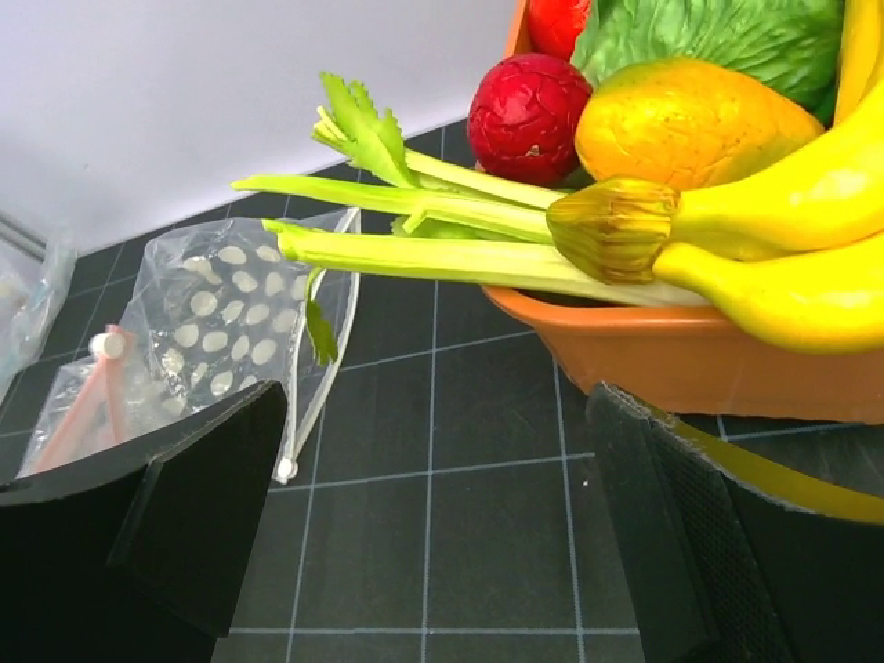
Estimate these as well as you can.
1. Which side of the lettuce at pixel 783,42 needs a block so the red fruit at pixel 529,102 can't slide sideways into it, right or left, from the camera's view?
Left
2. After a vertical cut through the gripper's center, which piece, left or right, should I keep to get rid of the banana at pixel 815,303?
Left
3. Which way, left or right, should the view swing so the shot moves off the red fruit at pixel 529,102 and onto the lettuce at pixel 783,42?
Right
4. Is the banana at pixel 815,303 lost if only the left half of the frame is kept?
Yes
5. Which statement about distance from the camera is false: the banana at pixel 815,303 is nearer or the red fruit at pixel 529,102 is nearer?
The red fruit is nearer
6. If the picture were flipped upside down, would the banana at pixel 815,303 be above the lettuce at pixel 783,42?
Yes
